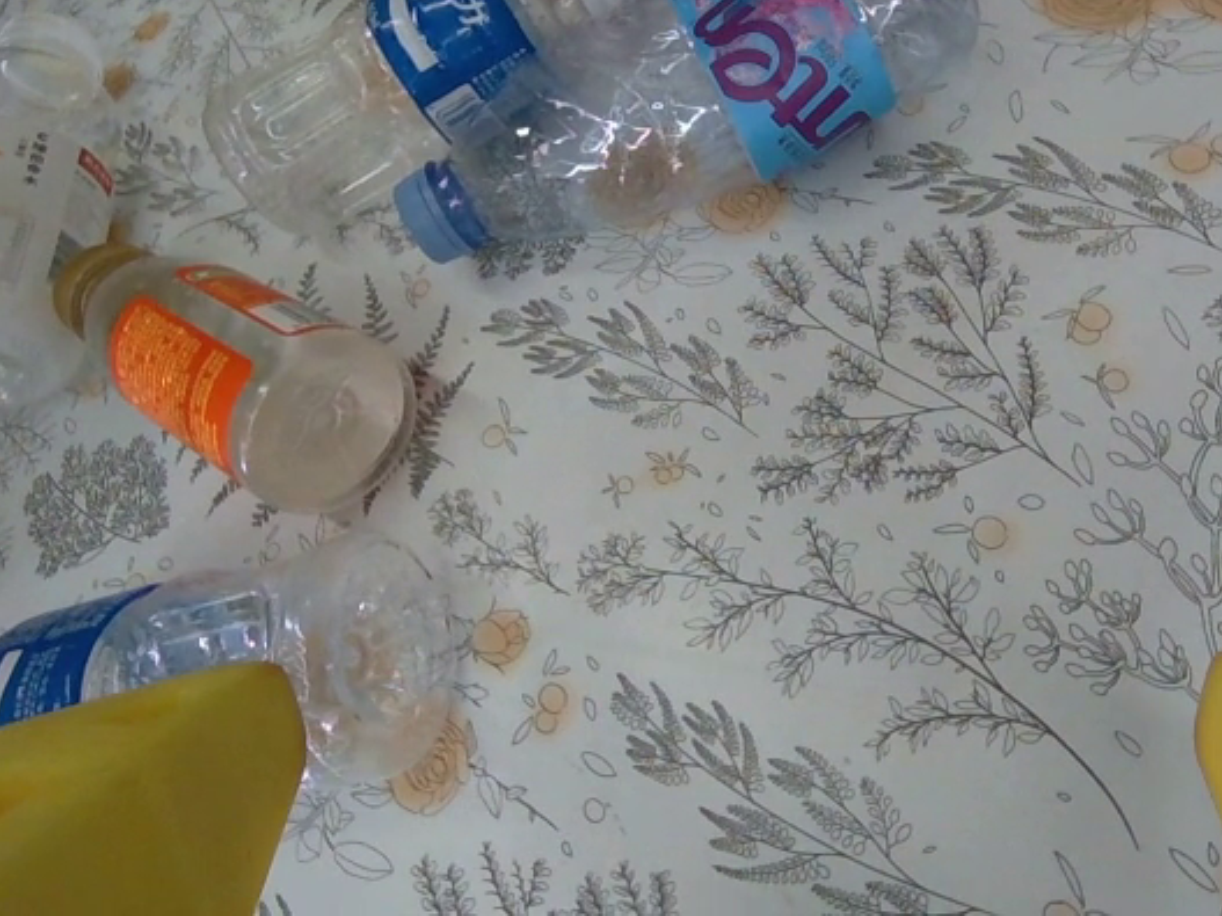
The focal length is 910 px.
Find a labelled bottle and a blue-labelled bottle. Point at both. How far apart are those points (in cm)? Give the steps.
Labelled bottle: pixel (277, 393), depth ~ 25.3 cm
Blue-labelled bottle: pixel (729, 75), depth ~ 26.8 cm
Offset in the image plane ~ 15.8 cm
Depth offset = 26.8 - 25.3 = 1.5 cm
Distance = sqrt(offset in the image plane**2 + depth offset**2) = sqrt(15.8**2 + 1.5**2) = 15.9 cm
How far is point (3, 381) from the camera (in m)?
0.343
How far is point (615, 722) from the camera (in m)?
0.248
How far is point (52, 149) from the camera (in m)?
0.365
